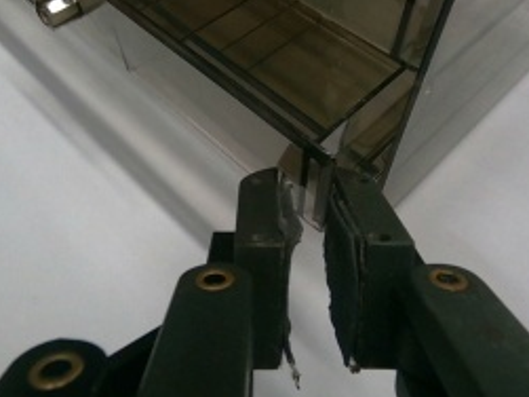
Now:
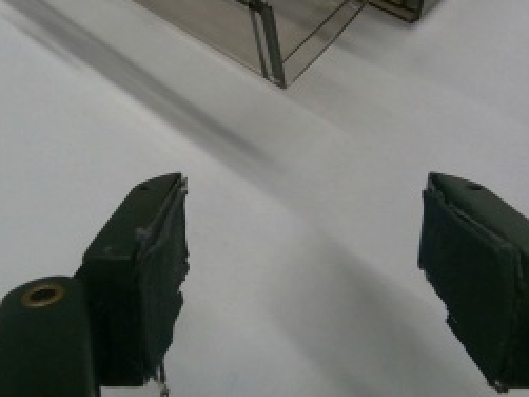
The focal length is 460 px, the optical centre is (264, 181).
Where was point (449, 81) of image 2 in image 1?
hidden
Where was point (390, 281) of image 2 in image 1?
out of view
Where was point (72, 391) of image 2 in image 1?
on the gripper
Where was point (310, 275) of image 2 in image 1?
out of view
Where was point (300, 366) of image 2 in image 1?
out of view
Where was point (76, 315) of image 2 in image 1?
on the gripper
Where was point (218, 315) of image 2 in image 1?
out of view
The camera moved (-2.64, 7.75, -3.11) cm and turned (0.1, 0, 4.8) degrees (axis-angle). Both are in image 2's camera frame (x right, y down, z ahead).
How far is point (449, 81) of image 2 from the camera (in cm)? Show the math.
In image 1: hidden, so can't triangulate
Estimated depth ≈ 16.8 cm
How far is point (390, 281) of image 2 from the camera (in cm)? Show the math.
In image 1: out of view, so can't triangulate
Estimated depth ≈ 13.1 cm
